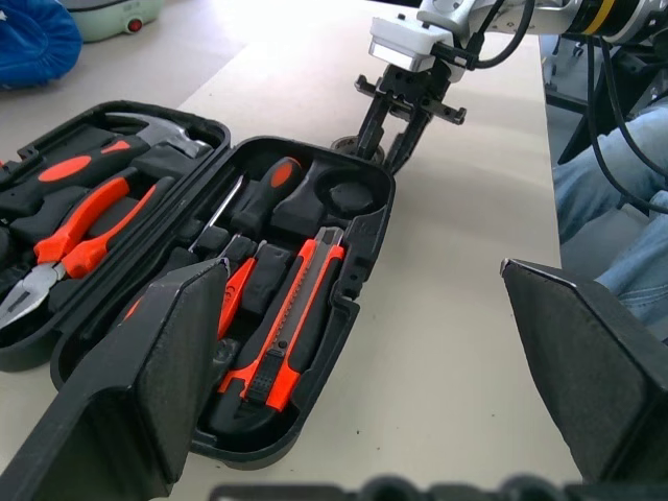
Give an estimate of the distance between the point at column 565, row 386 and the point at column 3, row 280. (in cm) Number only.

29.7

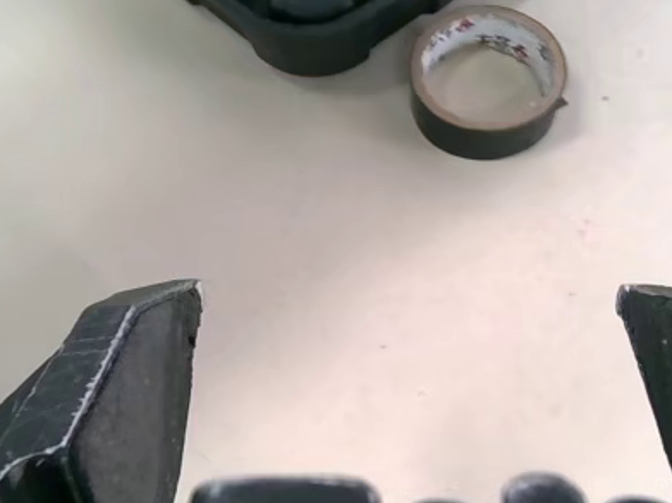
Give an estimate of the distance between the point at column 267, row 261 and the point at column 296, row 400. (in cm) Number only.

4.6

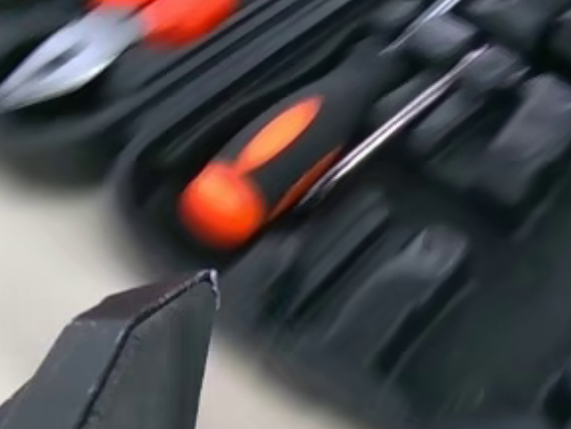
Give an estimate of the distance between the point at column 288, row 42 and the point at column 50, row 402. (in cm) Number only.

18.7

